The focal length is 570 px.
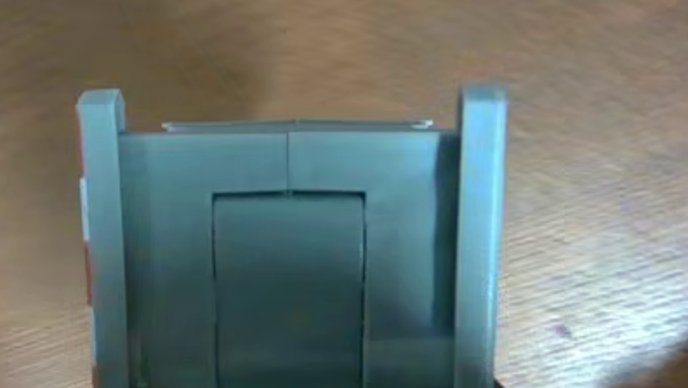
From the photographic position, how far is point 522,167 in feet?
0.612

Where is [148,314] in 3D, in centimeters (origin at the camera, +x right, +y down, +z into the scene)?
(-2.5, 1.6, 7.1)

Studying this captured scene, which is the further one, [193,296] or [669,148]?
[669,148]

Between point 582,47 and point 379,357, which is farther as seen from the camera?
point 582,47

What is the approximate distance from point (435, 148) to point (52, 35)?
6.14 inches

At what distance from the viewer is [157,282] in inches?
2.77

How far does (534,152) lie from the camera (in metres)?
0.186

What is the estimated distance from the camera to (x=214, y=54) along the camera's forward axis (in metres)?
0.178

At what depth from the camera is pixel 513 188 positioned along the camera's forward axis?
18.7 centimetres

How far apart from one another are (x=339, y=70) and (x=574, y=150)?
0.257ft

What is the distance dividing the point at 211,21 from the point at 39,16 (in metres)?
0.057

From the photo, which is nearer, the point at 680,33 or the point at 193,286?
the point at 193,286

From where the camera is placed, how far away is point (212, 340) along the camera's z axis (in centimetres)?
7.1

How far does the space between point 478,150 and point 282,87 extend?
120 millimetres

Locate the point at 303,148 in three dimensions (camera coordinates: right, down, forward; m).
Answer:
(-0.005, -0.006, 0.070)

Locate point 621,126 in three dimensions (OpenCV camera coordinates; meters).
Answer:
(0.086, -0.021, 0.186)

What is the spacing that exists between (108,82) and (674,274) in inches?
7.65

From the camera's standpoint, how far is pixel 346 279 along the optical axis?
72 millimetres

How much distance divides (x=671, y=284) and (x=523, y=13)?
0.327 ft

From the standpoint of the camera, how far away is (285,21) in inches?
6.98

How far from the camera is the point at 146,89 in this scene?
0.585 feet
